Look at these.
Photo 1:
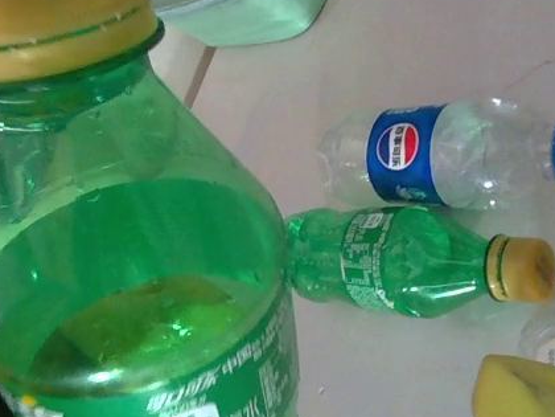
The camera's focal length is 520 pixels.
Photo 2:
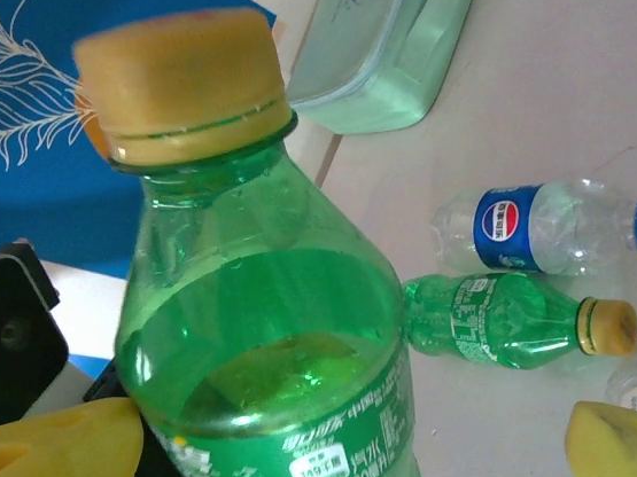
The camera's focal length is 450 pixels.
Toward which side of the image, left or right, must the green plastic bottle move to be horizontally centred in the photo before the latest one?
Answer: left
